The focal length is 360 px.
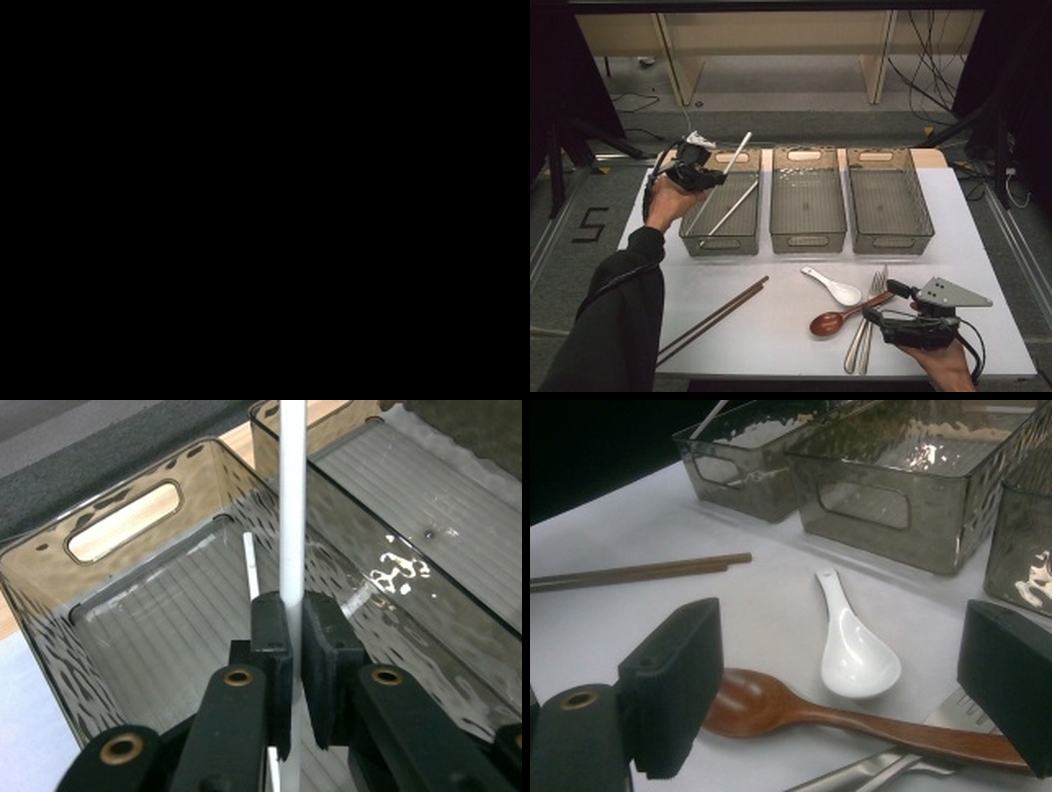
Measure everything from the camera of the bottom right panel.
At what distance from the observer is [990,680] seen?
84 millimetres

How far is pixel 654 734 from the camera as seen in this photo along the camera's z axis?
68mm

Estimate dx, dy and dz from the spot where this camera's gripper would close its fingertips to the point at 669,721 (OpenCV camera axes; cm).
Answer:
(-3.7, 1.7, -4.3)

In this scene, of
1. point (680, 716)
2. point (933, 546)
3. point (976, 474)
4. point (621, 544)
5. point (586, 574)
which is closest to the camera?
point (680, 716)

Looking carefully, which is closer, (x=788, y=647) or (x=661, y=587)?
(x=788, y=647)

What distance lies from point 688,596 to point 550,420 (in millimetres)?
746

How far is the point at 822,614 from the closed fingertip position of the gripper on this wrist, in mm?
138

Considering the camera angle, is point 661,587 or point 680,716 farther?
point 661,587

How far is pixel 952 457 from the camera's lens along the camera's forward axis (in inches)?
15.46

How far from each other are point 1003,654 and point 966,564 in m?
0.198

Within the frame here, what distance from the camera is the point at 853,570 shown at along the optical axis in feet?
0.915

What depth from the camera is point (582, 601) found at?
1.069ft

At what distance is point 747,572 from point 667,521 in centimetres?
16.4

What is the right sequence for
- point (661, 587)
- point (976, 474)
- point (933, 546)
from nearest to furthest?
point (976, 474) < point (933, 546) < point (661, 587)

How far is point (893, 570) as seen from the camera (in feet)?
0.884

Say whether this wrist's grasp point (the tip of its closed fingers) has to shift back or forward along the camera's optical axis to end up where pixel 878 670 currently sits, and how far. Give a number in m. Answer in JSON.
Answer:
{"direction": "forward", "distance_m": 0.077}

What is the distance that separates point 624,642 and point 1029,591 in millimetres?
278

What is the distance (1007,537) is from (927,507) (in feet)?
0.173

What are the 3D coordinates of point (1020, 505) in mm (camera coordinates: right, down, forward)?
(117, -46, 175)

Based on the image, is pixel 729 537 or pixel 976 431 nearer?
pixel 729 537

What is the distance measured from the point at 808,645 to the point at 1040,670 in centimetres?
16.9

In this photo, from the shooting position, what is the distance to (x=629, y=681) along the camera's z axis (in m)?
0.068

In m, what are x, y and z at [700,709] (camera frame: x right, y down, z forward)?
(-0.021, 0.027, 0.085)

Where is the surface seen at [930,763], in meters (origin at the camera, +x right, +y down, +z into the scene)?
(0.062, 0.075, 0.155)

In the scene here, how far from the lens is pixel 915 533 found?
0.244 meters

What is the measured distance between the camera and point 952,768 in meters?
0.153

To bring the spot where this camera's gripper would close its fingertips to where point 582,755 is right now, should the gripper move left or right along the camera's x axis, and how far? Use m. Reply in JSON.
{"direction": "left", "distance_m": 0.044}
